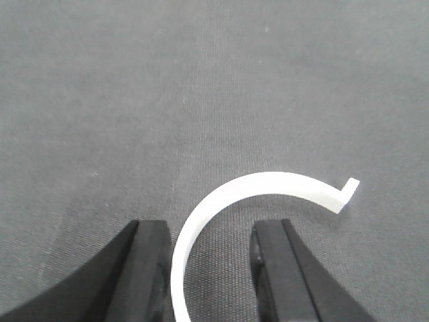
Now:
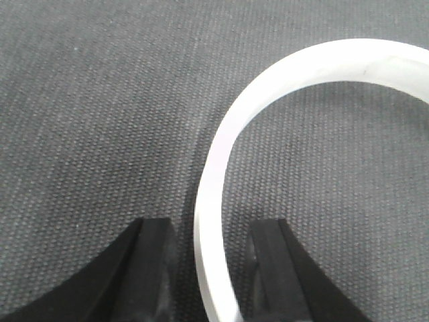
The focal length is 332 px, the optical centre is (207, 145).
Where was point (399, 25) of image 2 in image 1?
[290, 152]
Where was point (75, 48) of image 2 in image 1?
[107, 204]
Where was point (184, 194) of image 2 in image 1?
hidden
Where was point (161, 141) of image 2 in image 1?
hidden
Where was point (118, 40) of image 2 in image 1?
[130, 194]
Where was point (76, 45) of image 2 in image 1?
[107, 202]
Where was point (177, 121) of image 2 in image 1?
hidden
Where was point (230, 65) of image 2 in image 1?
[194, 195]
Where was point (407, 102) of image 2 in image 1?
[299, 198]
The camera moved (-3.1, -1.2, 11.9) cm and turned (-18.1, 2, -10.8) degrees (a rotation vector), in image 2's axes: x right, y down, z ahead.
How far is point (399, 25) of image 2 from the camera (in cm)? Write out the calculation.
Same point in image 1: (290, 152)
Lens distortion: small
With the camera's turn undone = (290, 152) rotated by (18.1, -2, 10.8) degrees = (288, 60)
Parallax in x = 288 − 399 = -111 px
Pixels from centre = 288 − 207 = 81 px
Depth = (focal length × move right − pixels from centre × move ahead) / parallax = (332 × (-3.1) − 81 × 11.9) / (-111) = (-1029.2 − 963.9) / (-111) = -1993.1 / (-111) = 18.0 cm
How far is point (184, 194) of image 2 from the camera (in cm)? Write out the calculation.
Same point in image 1: hidden, so can't triangulate
Depth by eye ≈ 13.4 cm
